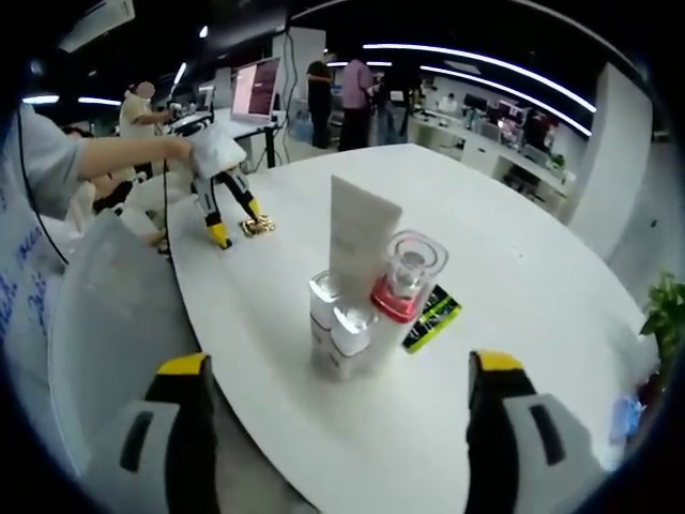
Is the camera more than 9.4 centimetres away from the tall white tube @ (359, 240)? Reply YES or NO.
YES

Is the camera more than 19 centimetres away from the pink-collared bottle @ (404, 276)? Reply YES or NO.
NO

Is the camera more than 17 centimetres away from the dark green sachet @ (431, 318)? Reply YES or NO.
YES

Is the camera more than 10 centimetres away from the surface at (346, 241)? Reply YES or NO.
YES

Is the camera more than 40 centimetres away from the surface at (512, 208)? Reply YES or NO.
YES

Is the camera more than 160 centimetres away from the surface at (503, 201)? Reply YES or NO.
NO

